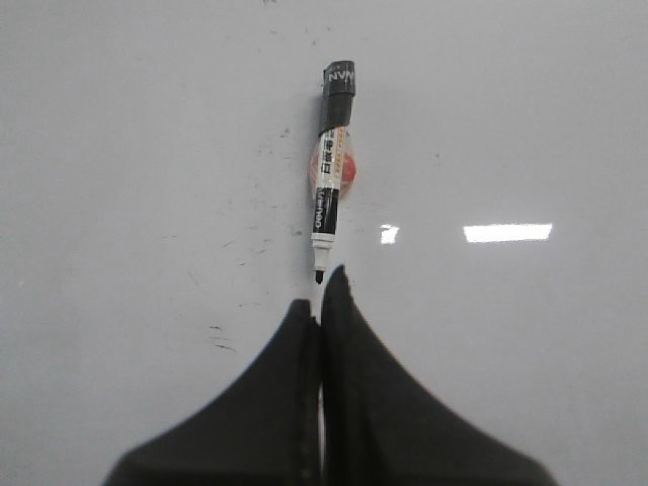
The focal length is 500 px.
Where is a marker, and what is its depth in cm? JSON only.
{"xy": [340, 71], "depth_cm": 30.5}
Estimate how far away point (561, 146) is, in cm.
32.6
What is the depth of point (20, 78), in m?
0.347
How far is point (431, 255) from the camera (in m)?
0.324
